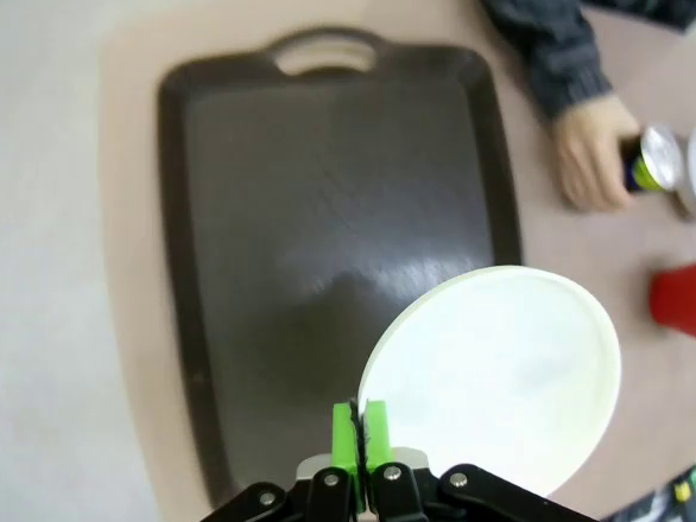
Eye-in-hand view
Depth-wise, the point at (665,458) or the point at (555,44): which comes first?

point at (555,44)

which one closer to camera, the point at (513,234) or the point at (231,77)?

point at (231,77)

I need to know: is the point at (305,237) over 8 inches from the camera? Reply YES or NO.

YES

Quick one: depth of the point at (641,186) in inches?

12.8

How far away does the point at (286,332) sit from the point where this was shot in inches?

13.5

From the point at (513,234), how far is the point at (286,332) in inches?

8.9

